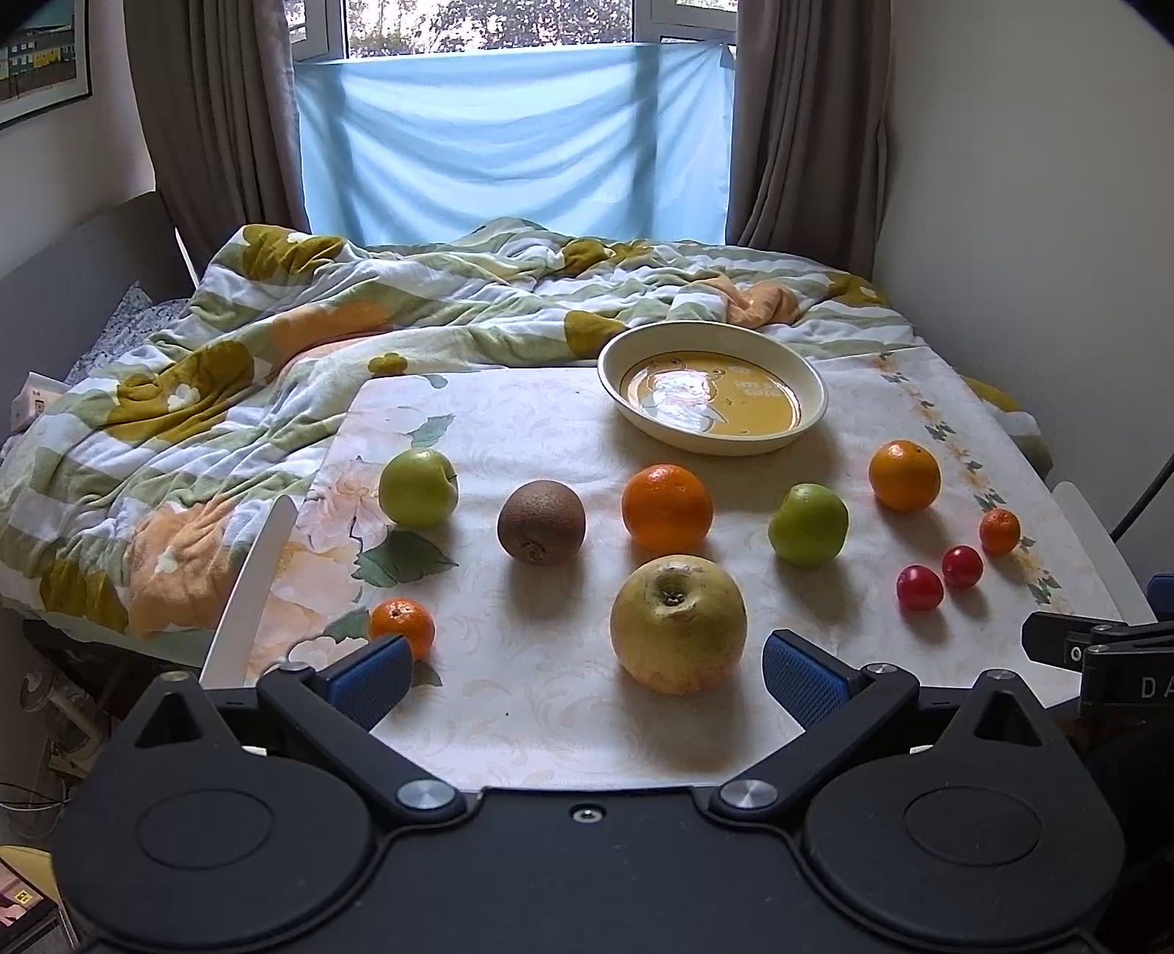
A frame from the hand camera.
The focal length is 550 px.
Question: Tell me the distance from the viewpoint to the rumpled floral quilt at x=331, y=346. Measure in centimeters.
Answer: 86.1 centimeters

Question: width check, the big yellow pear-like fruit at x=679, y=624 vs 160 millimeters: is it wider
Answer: No

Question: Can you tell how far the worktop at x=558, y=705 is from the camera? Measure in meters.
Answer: 0.272 meters

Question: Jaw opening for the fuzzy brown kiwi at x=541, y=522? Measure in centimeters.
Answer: 5.4 centimeters

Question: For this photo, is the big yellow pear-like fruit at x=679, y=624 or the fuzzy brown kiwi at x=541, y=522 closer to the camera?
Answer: The big yellow pear-like fruit

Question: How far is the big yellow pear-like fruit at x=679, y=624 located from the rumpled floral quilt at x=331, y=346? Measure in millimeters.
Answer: 863 millimeters

